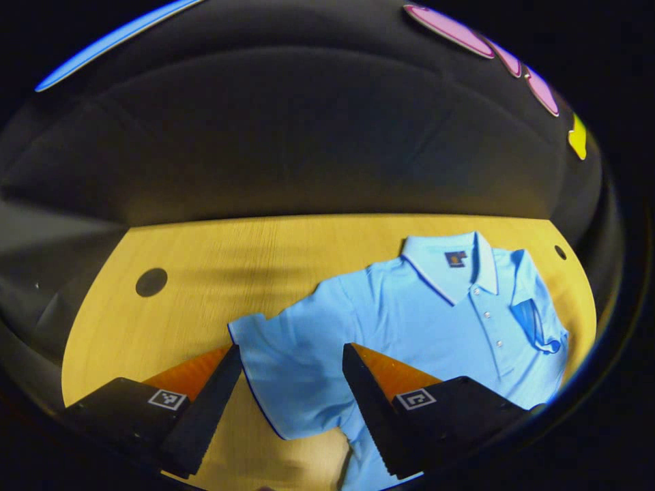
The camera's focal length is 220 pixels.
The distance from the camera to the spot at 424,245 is 30.2 cm.
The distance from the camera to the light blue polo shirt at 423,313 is 21.7 cm.
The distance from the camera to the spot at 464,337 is 18.6 cm.
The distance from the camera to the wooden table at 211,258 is 27.0 cm.
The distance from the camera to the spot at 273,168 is 23.1 cm.
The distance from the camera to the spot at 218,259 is 27.0 cm.
